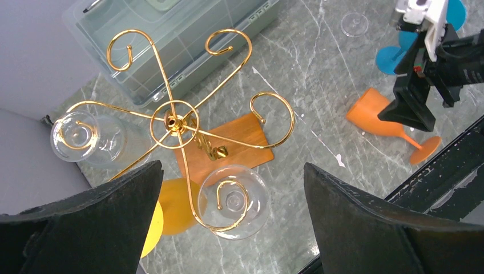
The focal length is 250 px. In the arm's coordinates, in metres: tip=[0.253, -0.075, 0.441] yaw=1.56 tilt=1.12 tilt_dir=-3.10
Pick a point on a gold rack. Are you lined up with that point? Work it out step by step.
Gold rack: at (180, 125)
Spot straight below the gripper: (261, 187)
Offset right in the image ≈ -0.077 m
Offset up in the image ≈ 0.060 m
Image right, in the arm's axes = (cos(yaw), sin(yaw)) = (cos(1.56), sin(1.56)) = (0.011, 1.000)
Image up, in the arm's axes = (-sin(yaw), cos(yaw)) = (-1.000, 0.011)
Move = offset right * image right + offset up * image up = -0.077 * (0.011, 1.000) + 0.060 * (-1.000, 0.011) = (-0.061, -0.076) m
Target = tip + move = (0.253, -0.075) + (-0.061, -0.076) = (0.192, -0.151) m
Length of the move = sqrt((-0.061)^2 + (-0.076)^2) = 0.097 m
Lined up (within 0.02 m)? 0.097 >= 0.02, so no
